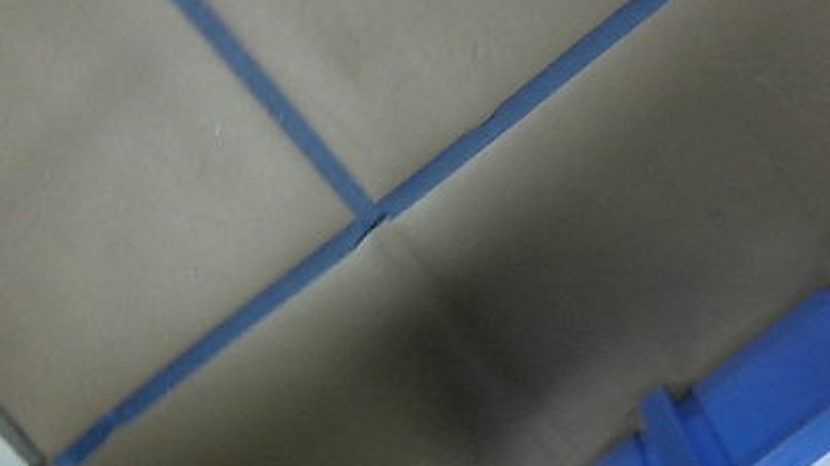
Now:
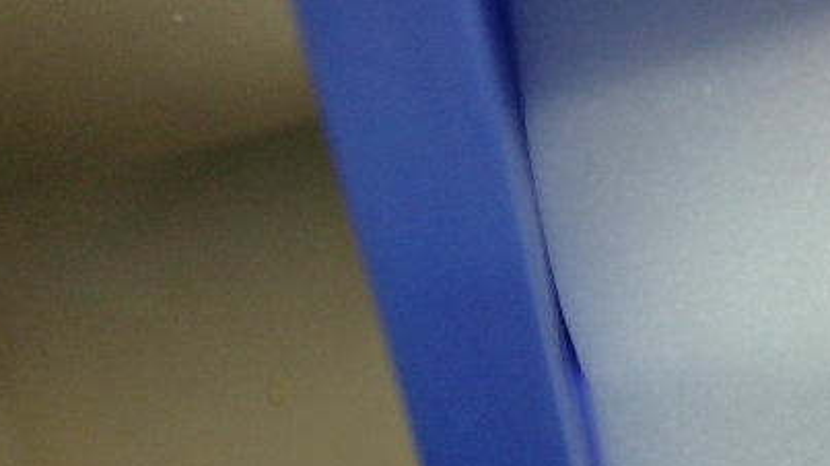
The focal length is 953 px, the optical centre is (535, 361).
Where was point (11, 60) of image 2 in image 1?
out of view
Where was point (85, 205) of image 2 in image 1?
out of view
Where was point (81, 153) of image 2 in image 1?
out of view
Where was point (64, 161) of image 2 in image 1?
out of view
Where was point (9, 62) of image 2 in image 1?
out of view
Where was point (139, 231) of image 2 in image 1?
out of view
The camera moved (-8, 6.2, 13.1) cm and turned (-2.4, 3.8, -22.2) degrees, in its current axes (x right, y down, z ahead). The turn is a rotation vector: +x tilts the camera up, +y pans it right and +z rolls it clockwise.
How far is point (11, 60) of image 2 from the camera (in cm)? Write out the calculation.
In image 1: out of view, so can't triangulate
Estimated depth ≈ 28.7 cm
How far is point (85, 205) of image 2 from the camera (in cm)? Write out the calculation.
In image 1: out of view, so can't triangulate
Estimated depth ≈ 29.8 cm
